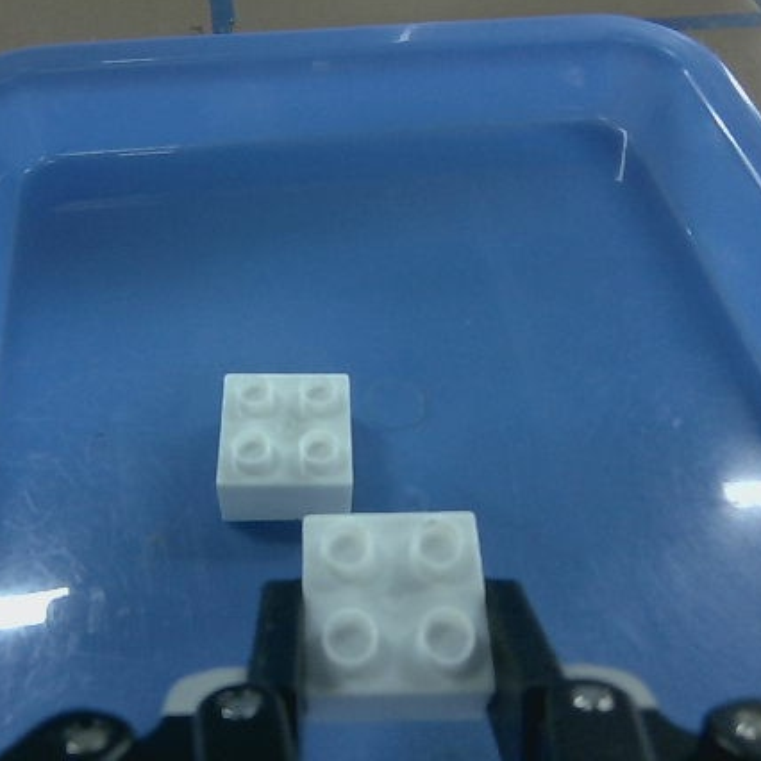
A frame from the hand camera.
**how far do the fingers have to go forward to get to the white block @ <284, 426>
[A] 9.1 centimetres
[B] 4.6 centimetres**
[B]

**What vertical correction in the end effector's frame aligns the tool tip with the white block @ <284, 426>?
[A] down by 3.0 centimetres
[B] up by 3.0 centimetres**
[B]

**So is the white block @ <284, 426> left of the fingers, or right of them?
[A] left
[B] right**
[A]

